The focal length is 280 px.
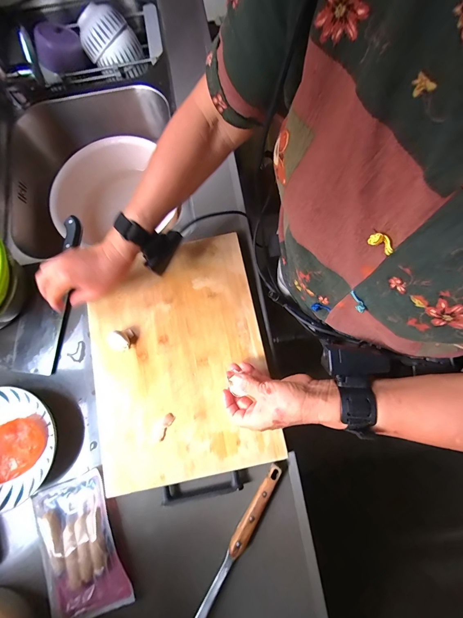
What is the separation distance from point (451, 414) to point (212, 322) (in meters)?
0.323

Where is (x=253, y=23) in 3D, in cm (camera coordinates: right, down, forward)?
(1.8, -23.3, 22.8)

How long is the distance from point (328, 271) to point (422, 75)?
6.52 inches

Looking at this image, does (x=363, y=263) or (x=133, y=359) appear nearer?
(x=363, y=263)

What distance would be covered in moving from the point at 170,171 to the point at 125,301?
0.740 ft

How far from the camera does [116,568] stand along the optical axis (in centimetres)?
41.4

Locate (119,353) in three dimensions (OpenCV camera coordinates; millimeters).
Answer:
(-184, 73, 454)

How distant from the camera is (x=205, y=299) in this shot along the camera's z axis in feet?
1.550

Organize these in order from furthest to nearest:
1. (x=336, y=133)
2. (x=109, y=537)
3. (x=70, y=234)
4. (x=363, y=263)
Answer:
(x=70, y=234) → (x=109, y=537) → (x=363, y=263) → (x=336, y=133)

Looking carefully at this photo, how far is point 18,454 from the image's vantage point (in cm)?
43.1

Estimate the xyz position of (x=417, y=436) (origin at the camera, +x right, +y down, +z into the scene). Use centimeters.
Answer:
(19.3, 13.2, 28.7)

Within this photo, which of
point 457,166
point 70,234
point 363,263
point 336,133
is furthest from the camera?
point 70,234

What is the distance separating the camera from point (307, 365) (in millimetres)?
683

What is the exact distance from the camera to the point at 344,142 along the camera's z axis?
18.8 cm

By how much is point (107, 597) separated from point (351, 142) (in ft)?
2.041

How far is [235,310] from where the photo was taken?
469mm

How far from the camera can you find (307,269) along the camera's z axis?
0.305 meters

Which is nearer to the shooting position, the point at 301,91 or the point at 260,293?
the point at 301,91

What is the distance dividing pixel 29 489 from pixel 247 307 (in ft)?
1.430

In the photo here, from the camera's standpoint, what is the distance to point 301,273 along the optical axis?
0.320 metres

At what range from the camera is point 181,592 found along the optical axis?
0.403 m

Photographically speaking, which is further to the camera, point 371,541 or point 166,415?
point 371,541

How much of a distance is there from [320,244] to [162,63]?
70.9 centimetres
